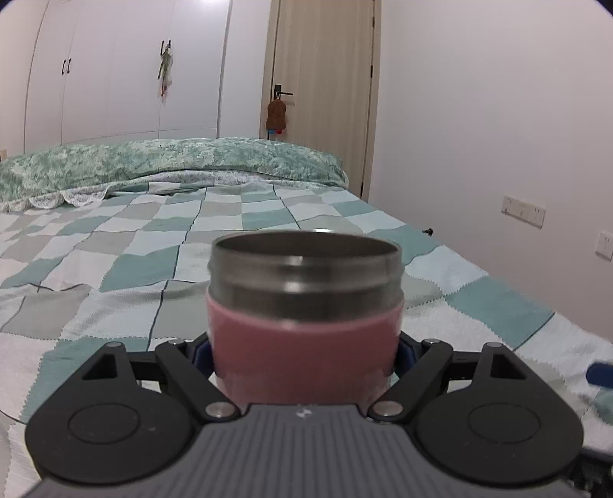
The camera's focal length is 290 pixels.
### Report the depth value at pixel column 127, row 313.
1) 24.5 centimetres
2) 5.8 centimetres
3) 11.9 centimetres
1)

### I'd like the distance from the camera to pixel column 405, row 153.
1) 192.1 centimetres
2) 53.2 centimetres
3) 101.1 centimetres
1)

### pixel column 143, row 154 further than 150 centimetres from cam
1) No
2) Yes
1)

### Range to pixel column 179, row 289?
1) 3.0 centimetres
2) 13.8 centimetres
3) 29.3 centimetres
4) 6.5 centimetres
3)

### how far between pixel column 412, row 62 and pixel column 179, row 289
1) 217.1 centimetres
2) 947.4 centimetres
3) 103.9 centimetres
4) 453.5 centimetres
1)

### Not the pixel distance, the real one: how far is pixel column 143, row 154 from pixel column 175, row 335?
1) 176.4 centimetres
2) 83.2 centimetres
2)

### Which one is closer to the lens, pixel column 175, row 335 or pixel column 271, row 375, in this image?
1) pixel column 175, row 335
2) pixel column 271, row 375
2)

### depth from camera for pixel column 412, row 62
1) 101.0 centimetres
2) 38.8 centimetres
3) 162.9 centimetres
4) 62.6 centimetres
3)

